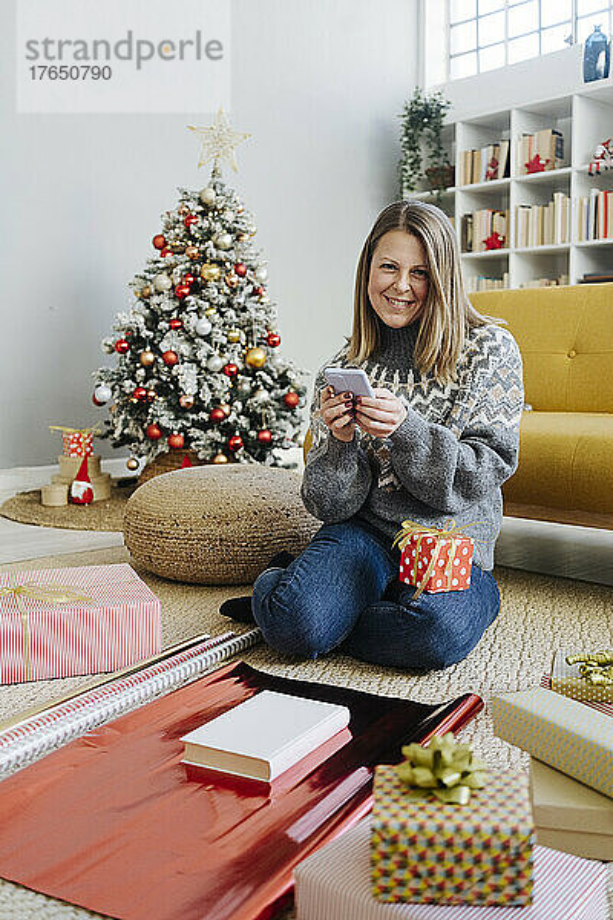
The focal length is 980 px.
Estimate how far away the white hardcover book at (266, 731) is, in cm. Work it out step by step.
Edge pixels: (183, 761), (349, 711)
True size ≈ 22.8 cm
Size in the image = √((349 − 183)² + (761 − 711)²) = 173 px
Distance from the camera = focal length × true size ÷ size in the image = 980 × 22.8 ÷ 173 = 129.2 cm
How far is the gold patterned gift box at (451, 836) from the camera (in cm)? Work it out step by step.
Edge pixels: (369, 838), (534, 838)
True size ≈ 15.1 cm
Size in the image = 534 − 369 = 165 px
Distance from the camera = focal length × true size ÷ size in the image = 980 × 15.1 ÷ 165 = 89.7 cm
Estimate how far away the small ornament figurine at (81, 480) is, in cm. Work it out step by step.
Edge pixels: (85, 456), (84, 505)
True size ≈ 20.4 cm
Size in the image = √((85 − 84)² + (505 − 456)²) = 49 px
Distance from the camera = focal length × true size ÷ size in the image = 980 × 20.4 ÷ 49 = 408.0 cm
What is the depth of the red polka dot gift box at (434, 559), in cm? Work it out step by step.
Edge pixels: (394, 544), (474, 545)
True size ≈ 14.6 cm
Size in the image = √((474 − 394)² + (545 − 544)²) = 80 px
Distance from the camera = focal length × true size ÷ size in the image = 980 × 14.6 ÷ 80 = 178.8 cm
